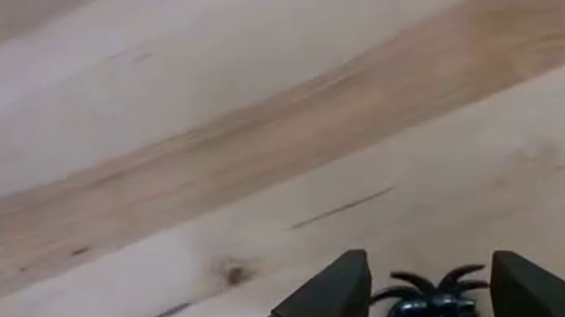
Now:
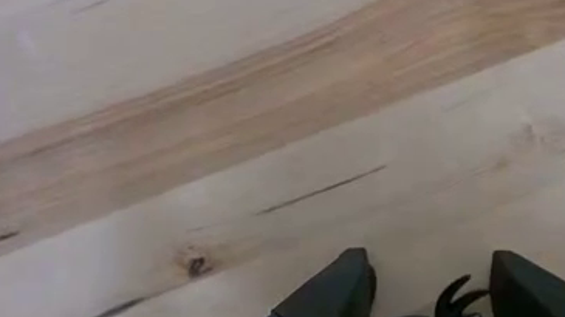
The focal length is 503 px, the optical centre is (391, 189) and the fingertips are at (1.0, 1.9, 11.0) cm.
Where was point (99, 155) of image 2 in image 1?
[152, 183]
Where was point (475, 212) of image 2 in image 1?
[478, 224]
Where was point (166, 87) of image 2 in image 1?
[204, 124]
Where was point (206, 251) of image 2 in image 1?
[243, 262]
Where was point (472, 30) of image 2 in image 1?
[473, 63]
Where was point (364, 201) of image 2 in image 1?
[379, 217]
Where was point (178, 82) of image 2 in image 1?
[215, 120]
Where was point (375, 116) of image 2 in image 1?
[386, 143]
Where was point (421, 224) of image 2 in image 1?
[430, 234]
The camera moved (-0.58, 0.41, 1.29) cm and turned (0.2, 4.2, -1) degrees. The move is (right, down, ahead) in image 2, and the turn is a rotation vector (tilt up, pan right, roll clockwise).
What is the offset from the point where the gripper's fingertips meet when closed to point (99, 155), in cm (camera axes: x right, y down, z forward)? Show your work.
In image 1: (152, 183)
Lens distortion: small
With the camera's turn undone = (152, 183) rotated by (-0.2, -4.2, 1) degrees = (105, 180)
Parallax in y = 180 - 155 = 25 px
Pixels from centre = 180 - 189 = -9 px
Depth = (focal length × move down - pixels from centre × move ahead) / parallax = (503 × 0.41 - (-9) × 1.29) / 25 = (206.23 - (-11.61)) / 25 = 217.84 / 25 = 8.7 cm
Right of the camera = (x - centre x) × depth / focal length = (99 - 391) × 8.7 / 503 = -5.1 cm
Down from the camera = (y - centre y) × depth / focal length = (155 - 189) × 8.7 / 503 = -0.6 cm
From the fingertips = (right, down, depth) - fingertips = (-5.1, -0.6, 8.7) - (1.0, 1.9, 11.0) = (-6.1, -2.5, -2.3) cm
Between the fingers? no
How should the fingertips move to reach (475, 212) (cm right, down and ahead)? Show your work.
In image 1: (478, 224)
Lens distortion: small
With the camera's turn undone = (478, 224) rotated by (-0.2, -4.2, 1) degrees = (440, 227)
Parallax in x = 440 - 475 = -35 px
Pixels from centre = 440 - 391 = 49 px
Depth = (focal length × move right - pixels from centre × move ahead) / parallax = (503 × (-0.58) - 49 × 1.29) / (-35) = (-291.74 - 63.21) / (-35) = -354.95 / (-35) = 10.1 cm
Right of the camera = (x - centre x) × depth / focal length = (475 - 391) × 10.1 / 503 = 1.7 cm
Down from the camera = (y - centre y) × depth / focal length = (212 - 189) × 10.1 / 503 = 0.5 cm
From the fingertips = (right, down, depth) - fingertips = (1.7, 0.5, 10.1) - (1.0, 1.9, 11.0) = (0.7, -1.4, -0.9) cm
Between the fingers? maybe
